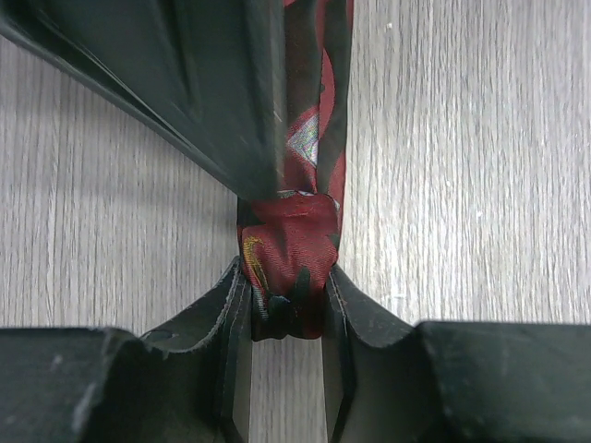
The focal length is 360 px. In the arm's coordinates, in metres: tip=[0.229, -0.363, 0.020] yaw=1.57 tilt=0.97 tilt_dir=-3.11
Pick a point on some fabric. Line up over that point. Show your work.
Fabric: pixel (288, 233)
Where the gripper would land: (288, 267)
Error right in the picture ~ 0.002 m
Error up in the picture ~ 0.012 m
Picture right, in the arm's axes = (cos(yaw), sin(yaw)) = (cos(1.57), sin(1.57)) = (0.001, 1.000)
Picture up, in the arm's axes = (-sin(yaw), cos(yaw)) = (-1.000, 0.001)
Move = error right * picture right + error up * picture up = 0.002 * (0.001, 1.000) + 0.012 * (-1.000, 0.001) = (-0.012, 0.002) m
Goal = tip + move = (0.229, -0.363) + (-0.012, 0.002) = (0.217, -0.361) m
Length of the move = sqrt((-0.012)**2 + 0.002**2) = 0.012 m
Lined up before moving (within 0.02 m)? 0.012 < 0.02, so yes
